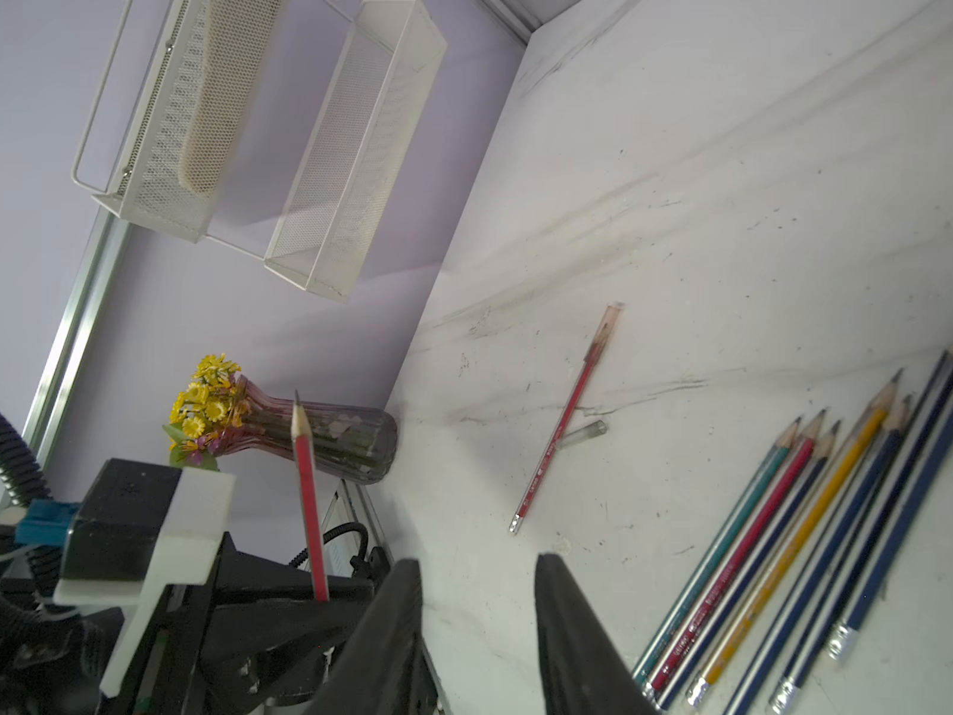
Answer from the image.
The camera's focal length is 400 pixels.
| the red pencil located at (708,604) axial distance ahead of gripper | 2.9 inches. |
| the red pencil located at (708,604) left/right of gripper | Right. |
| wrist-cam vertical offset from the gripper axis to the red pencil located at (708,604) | Down: 4.8 inches. |
